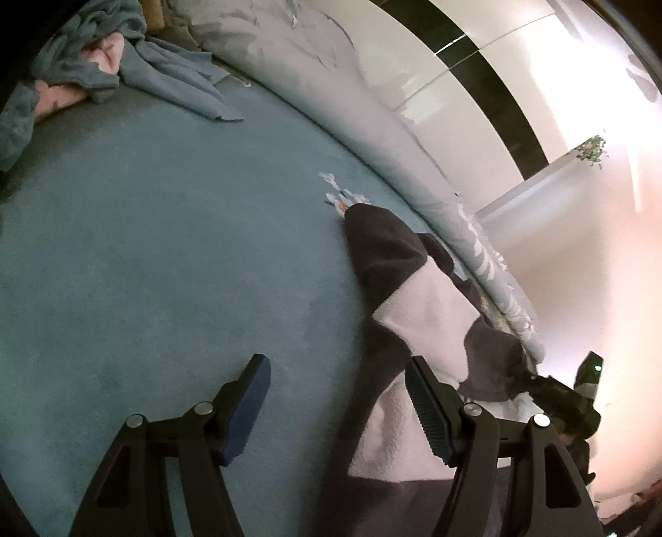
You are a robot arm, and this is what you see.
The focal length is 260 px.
Distance between the spot at pixel (280, 495) and the spot at pixel (528, 289) please
Report lengths in cm.
Straight-line distance, the spot at pixel (280, 495) to the spot at pixel (528, 289): 283.2 cm.

From where this photo was taken, how far away is the spot at pixel (239, 96) (cm)?
Along the camera's viewing axis, the spot at pixel (239, 96) is 25.0 cm out.

From where this photo was taken, how far away is the spot at pixel (528, 289) (cm)?
Measured from the camera, the spot at pixel (528, 289) is 207.1 cm away.

What's the camera depth reading for the spot at pixel (332, 390) (cm)?
The depth of the spot at pixel (332, 390) is 15.0 cm.

